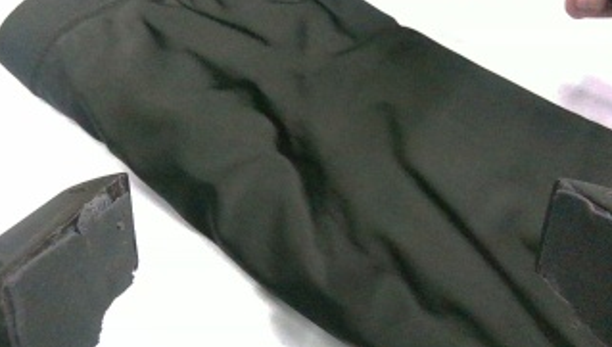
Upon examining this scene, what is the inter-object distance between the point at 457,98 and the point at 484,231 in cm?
8.0

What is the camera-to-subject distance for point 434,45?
0.821 feet

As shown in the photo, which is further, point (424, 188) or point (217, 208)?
point (424, 188)

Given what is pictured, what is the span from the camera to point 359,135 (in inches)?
7.95

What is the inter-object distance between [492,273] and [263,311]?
97 millimetres

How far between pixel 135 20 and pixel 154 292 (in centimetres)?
11.5

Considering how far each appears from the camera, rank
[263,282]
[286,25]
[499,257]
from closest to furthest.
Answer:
[263,282] → [499,257] → [286,25]

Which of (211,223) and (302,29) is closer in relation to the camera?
(211,223)

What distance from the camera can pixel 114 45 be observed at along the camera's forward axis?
0.555ft

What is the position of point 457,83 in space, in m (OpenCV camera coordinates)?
(0.085, -0.051, 0.237)

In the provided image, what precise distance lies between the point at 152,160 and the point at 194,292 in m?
0.053

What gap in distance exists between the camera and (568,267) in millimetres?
81

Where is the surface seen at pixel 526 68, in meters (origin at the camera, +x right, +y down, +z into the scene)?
(0.138, -0.066, 0.262)

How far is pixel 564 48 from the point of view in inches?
11.17

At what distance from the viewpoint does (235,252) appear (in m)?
0.151

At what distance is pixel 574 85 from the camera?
0.264 meters

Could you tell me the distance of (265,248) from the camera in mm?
154

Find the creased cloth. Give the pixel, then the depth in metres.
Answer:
(292,156), 0.184 metres
